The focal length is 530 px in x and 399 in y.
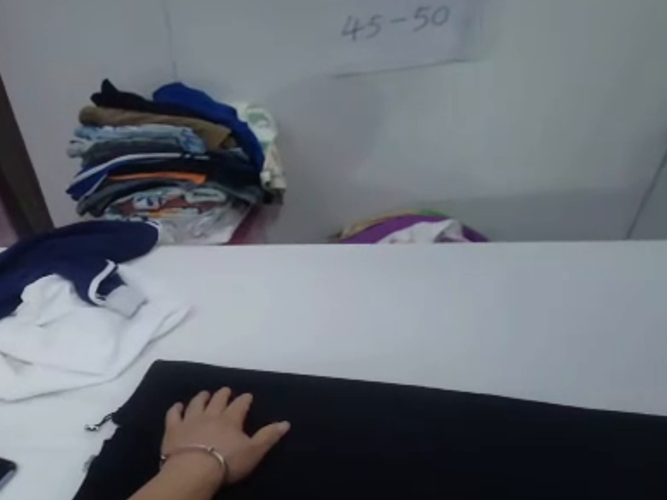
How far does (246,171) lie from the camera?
1298 millimetres

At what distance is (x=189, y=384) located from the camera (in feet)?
1.91

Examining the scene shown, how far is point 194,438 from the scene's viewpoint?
461mm

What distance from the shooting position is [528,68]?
1433mm

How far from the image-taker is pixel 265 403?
1.885 feet

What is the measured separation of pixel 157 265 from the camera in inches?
36.84

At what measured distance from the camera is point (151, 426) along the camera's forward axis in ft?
1.64

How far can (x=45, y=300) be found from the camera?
0.67 metres

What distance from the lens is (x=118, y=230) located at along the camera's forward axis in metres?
1.01

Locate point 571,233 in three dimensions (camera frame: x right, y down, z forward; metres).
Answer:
(0.527, -0.025, 1.672)
